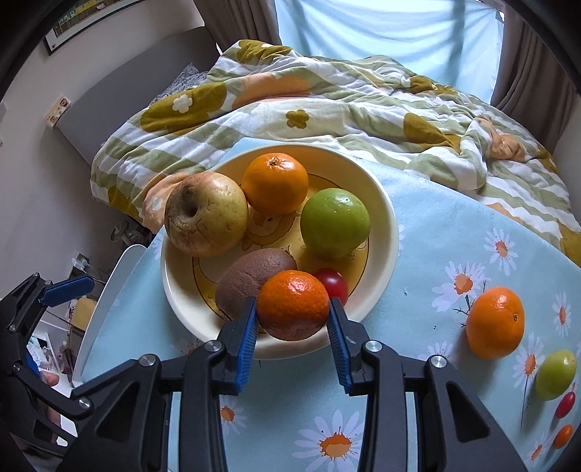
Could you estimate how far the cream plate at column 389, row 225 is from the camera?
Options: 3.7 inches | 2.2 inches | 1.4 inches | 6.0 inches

6.0 inches

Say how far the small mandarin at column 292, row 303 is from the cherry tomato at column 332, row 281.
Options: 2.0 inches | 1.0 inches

2.0 inches

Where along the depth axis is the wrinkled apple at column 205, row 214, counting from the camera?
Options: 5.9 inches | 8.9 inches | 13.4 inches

5.9 inches

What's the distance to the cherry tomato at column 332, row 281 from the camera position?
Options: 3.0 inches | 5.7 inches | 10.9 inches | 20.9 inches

5.7 inches

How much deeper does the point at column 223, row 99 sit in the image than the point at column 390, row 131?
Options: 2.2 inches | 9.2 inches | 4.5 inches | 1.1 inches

4.5 inches

